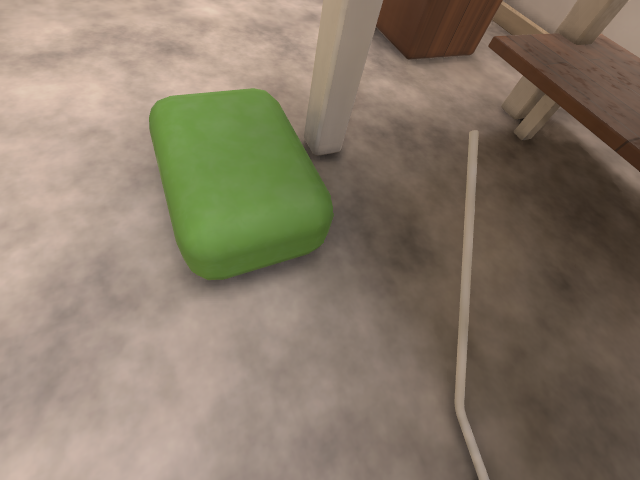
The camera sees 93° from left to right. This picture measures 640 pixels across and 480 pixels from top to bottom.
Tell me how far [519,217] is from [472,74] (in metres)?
0.772

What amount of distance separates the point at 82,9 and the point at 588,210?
71.72 inches

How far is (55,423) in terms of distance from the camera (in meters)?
0.463

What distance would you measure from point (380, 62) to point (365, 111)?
1.158 feet

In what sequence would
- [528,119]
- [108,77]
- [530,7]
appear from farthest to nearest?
1. [530,7]
2. [528,119]
3. [108,77]

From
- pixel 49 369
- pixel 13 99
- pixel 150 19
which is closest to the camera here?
pixel 49 369

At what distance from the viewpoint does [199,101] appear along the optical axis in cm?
64.0

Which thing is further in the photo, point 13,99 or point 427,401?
point 13,99

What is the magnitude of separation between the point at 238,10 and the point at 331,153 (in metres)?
0.875

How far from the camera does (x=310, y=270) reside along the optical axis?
2.206ft

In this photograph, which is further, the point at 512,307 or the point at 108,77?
the point at 108,77

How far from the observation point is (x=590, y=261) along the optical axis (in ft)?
2.707

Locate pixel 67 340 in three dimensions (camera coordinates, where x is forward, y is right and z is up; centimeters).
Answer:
(52.4, -43.4, -17.3)

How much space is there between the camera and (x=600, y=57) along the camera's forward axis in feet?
2.962

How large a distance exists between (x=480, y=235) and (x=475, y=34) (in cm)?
100.6

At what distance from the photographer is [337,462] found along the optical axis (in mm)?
494

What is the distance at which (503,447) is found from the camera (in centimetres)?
54.6

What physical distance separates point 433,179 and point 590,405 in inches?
24.48

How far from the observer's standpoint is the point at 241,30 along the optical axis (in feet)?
3.870

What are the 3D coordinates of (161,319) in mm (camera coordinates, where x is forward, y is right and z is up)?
(567, -295, -148)

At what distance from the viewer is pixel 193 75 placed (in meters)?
0.979

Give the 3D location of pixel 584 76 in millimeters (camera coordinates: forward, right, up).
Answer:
(810, 702, 434)

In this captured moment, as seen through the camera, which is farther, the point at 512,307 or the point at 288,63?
the point at 288,63
